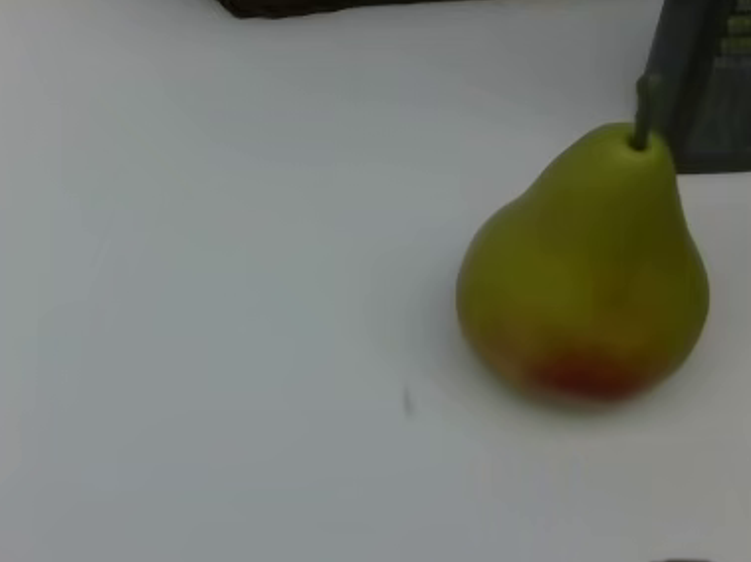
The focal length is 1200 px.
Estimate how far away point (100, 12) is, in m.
0.49
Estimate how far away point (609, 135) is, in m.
0.31
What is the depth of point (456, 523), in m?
0.35
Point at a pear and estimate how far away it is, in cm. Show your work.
Location: (585, 289)
Edge pixels: (496, 371), (681, 204)
Apparent span = √((681 − 496)² + (371 − 204)²) = 249 px
Real span ≈ 7.0 cm
Depth = focal length × real span / apparent span = 1200 × 7.0 / 249 = 33.7 cm
